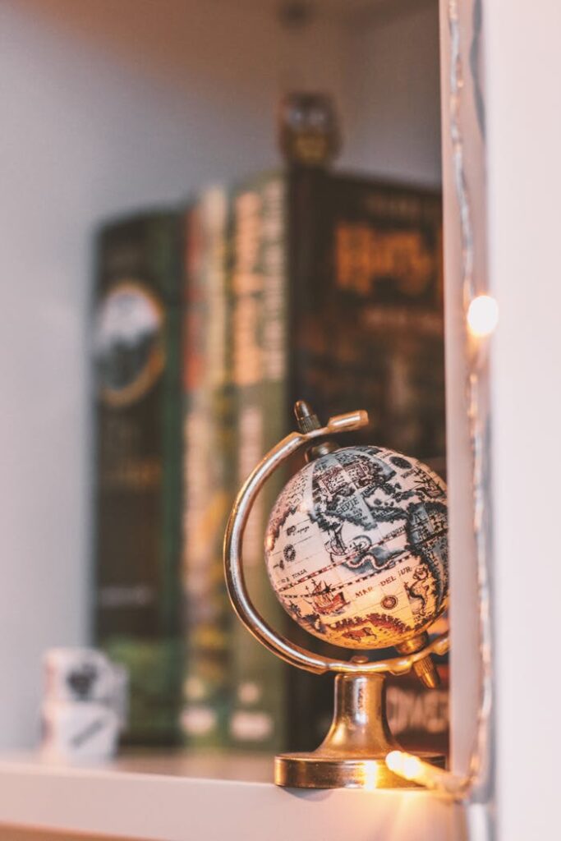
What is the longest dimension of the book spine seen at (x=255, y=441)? About 21.2cm.
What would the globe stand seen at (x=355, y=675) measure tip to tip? About 11.1cm.
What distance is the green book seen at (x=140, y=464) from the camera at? About 81.3cm.
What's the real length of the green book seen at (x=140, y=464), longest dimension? About 20.5cm.
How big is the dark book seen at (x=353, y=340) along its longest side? About 21.4cm.
